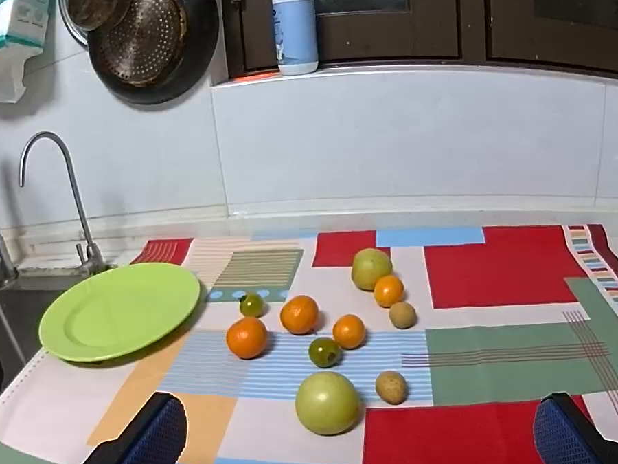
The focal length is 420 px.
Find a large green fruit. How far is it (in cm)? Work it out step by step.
Pixel: (329, 408)
Opposite edges: (295, 403), (360, 403)
Apparent size = 360 − 295 = 65 px
Physical size ≈ 4.9 cm
Depth = focal length × physical size ÷ apparent size = 420 × 4.9 ÷ 65 = 31.7 cm
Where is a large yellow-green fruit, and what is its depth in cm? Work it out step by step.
Pixel: (371, 265)
Opposite edges: (353, 282), (385, 253)
Apparent size = √((385 − 353)² + (282 − 253)²) = 43 px
Physical size ≈ 5.0 cm
Depth = focal length × physical size ÷ apparent size = 420 × 5.0 ÷ 43 = 48.8 cm
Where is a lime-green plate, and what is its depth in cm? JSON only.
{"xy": [123, 309], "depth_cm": 48.3}
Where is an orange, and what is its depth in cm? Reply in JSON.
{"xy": [245, 337], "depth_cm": 39.3}
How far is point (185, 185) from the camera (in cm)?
63.8
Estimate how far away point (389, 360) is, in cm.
39.5
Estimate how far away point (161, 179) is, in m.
0.633
